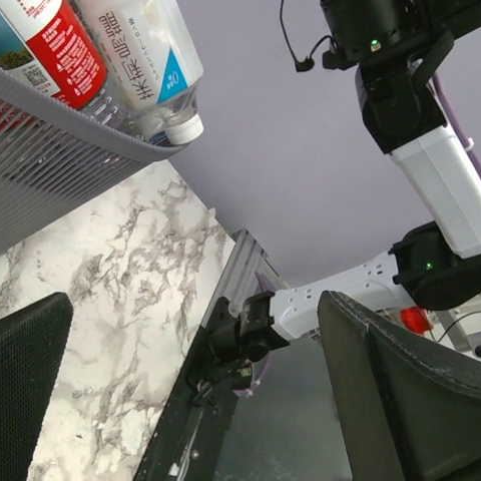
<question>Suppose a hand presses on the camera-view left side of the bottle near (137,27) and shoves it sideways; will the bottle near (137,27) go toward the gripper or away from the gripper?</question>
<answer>toward the gripper</answer>
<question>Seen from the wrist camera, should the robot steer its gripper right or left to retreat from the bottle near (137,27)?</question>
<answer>right</answer>
